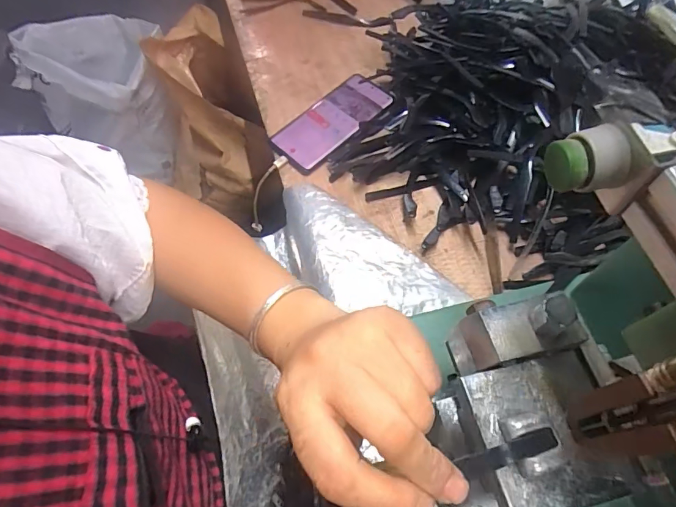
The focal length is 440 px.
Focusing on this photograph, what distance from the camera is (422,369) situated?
21.0 cm

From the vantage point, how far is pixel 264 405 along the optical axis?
483 mm

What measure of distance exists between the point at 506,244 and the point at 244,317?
33.8 centimetres

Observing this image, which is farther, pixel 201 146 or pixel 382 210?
pixel 201 146

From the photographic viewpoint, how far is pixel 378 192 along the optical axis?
0.543 metres

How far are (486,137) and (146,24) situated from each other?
99.6cm

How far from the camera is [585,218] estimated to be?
1.665ft

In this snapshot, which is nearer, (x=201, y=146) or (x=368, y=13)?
(x=368, y=13)

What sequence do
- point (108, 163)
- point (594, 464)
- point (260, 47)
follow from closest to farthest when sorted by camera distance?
point (594, 464) < point (108, 163) < point (260, 47)

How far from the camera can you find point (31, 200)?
242 millimetres

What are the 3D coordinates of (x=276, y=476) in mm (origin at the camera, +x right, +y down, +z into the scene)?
(-65, 235, 462)

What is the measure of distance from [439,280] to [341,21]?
1.523ft

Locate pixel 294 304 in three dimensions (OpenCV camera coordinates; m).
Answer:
(-0.029, 0.034, 0.291)

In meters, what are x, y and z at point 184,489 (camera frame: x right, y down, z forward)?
(-0.111, 0.171, 0.316)

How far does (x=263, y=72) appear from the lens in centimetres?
65.5

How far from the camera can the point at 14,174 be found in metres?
0.242

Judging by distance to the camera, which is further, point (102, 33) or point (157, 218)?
point (102, 33)

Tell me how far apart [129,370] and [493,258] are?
1.276 feet

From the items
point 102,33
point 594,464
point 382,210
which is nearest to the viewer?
point 594,464

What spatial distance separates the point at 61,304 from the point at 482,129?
0.456m

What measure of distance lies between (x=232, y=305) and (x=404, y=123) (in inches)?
13.54

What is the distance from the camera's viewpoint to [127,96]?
3.292ft

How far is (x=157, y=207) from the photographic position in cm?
35.1
